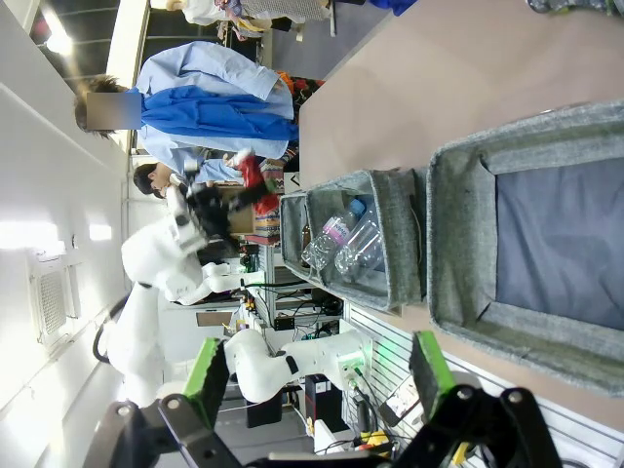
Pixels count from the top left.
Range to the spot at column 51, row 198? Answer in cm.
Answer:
256.7 cm
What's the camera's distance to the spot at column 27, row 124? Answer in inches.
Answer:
82.6 in
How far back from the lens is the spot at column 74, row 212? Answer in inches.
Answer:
122.9 in
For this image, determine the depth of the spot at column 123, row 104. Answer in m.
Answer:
1.103 m
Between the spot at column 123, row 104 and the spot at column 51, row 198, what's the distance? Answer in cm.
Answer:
222.9 cm
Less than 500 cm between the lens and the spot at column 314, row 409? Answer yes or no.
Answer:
yes
